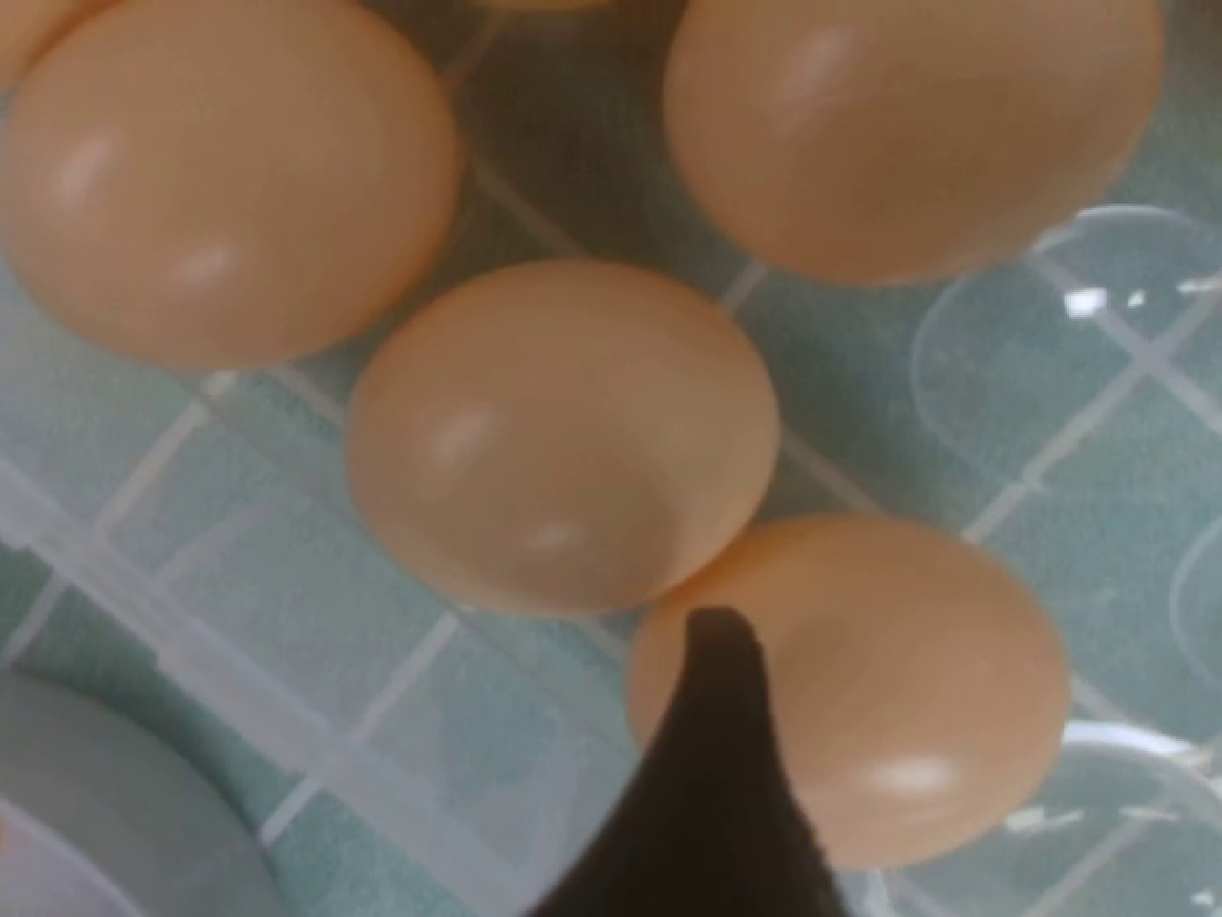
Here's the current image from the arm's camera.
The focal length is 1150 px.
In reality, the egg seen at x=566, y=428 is 5 cm wide.
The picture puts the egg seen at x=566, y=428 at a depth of 12 cm.
